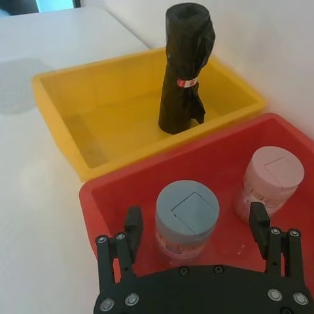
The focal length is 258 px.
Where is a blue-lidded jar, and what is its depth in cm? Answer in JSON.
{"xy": [186, 212], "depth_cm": 19.3}
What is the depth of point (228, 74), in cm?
35.6
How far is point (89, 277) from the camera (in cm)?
23.4
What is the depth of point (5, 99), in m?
0.37
